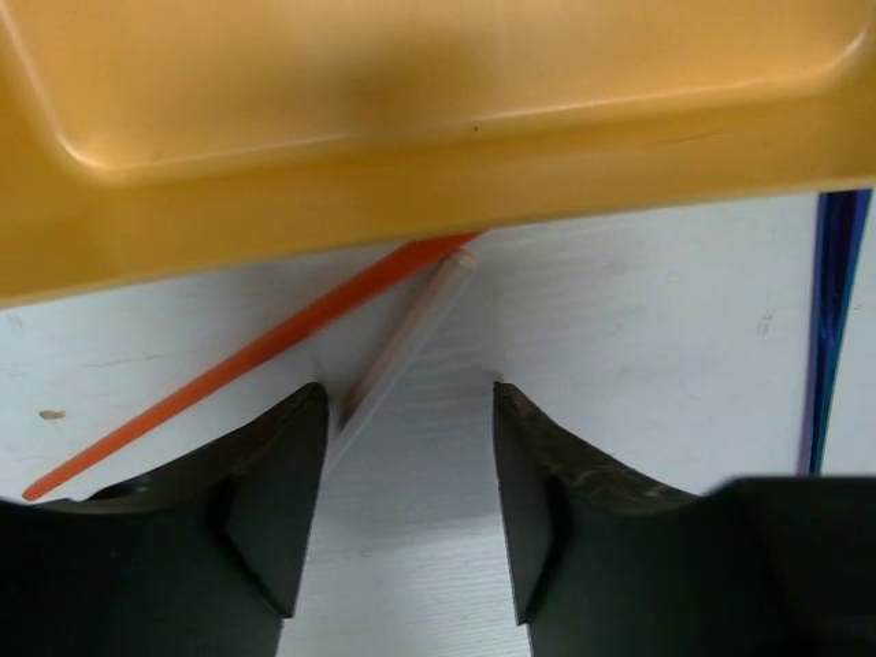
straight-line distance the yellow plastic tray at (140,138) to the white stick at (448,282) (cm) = 8
